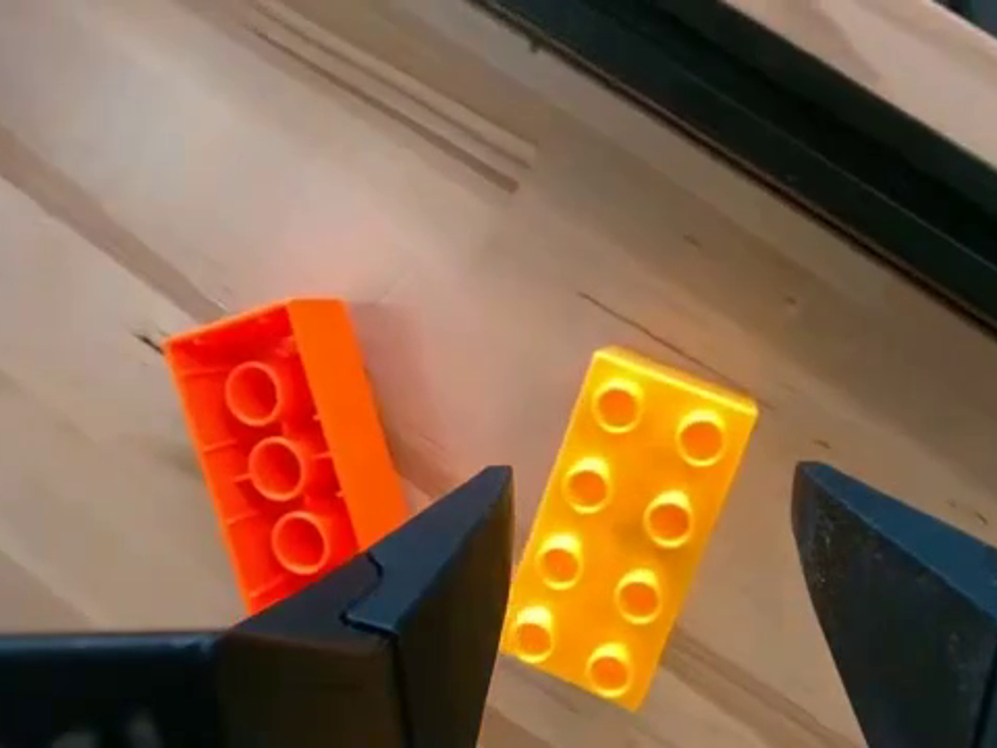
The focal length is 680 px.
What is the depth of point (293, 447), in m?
0.135
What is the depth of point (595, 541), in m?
0.128
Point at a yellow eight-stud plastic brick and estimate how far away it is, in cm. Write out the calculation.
Position in the image: (626, 518)
Edge pixels: (563, 680), (680, 373)
Apparent size = sqrt((680 - 563)^2 + (680 - 373)^2) = 329 px
Real size: about 6.3 cm
Depth = focal length * real size / apparent size = 680 * 6.3 / 329 = 13.0 cm
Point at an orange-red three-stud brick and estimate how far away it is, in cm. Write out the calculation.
Position in the image: (285, 458)
Edge pixels: (205, 476), (381, 421)
Apparent size = sqrt((381 - 205)^2 + (476 - 421)^2) = 184 px
Real size: about 3.8 cm
Depth = focal length * real size / apparent size = 680 * 3.8 / 184 = 14.0 cm
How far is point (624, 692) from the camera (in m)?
0.127
